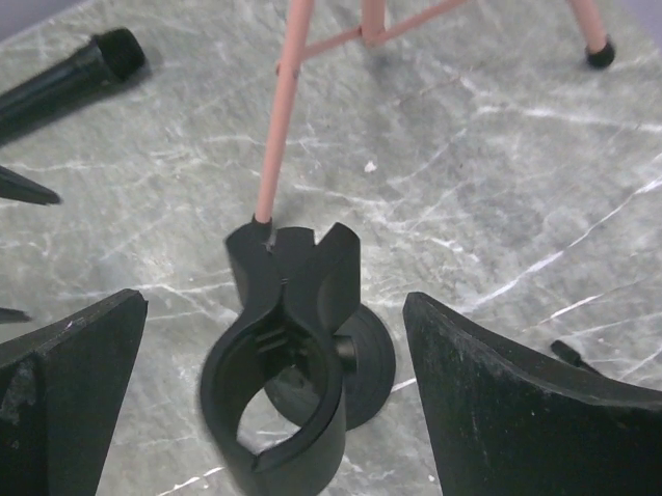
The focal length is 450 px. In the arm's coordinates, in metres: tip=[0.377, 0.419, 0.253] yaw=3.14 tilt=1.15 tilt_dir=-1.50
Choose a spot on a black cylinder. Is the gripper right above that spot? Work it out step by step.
Black cylinder: at (48, 86)
Spot straight below the gripper: (273, 302)
Error right in the image ≈ -0.265 m
Error up in the image ≈ 0.249 m
Image right, in the arm's axes = (cos(yaw), sin(yaw)) = (cos(3.14), sin(3.14)) = (-1.000, 0.002)
Image up, in the arm's axes = (-sin(yaw), cos(yaw)) = (-0.002, -1.000)
Move = error right × image right + error up × image up = -0.265 × (-1.000, 0.002) + 0.249 × (-0.002, -1.000) = (0.265, -0.250) m
Target = tip + move = (0.377, 0.419) + (0.265, -0.250) = (0.642, 0.169) m
Distance to move = √(0.265² + (-0.250)²) = 0.364 m
Lined up (within 0.02 m)? 0.364 ≥ 0.02, so no
